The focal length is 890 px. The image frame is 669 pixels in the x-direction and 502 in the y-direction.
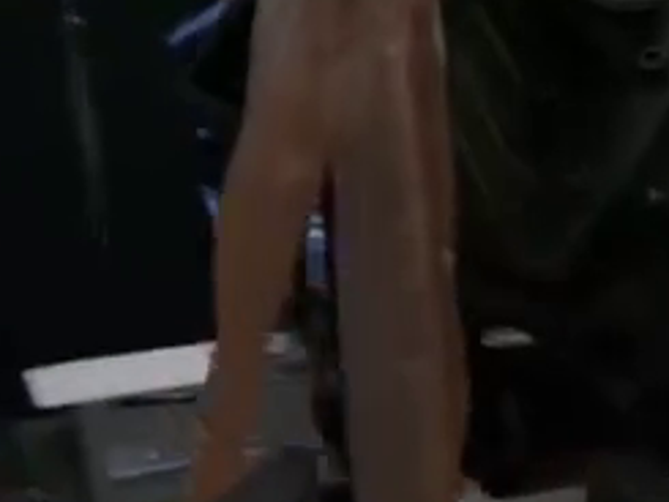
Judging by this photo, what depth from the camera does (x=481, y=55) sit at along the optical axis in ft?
0.56

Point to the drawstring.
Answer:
(364, 200)

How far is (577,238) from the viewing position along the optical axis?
6.48 inches

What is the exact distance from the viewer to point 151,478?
0.96 meters

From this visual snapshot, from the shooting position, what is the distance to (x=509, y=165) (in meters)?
0.17

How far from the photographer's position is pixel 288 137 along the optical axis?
140mm

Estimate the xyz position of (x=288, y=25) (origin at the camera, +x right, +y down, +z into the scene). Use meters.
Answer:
(-0.007, -0.034, 0.140)

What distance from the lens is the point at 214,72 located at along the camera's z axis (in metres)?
0.25

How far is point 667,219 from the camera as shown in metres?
0.17

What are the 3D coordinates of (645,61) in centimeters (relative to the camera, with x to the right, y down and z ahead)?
(6.0, -3.6, 17.3)

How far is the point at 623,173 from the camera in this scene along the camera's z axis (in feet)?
0.54
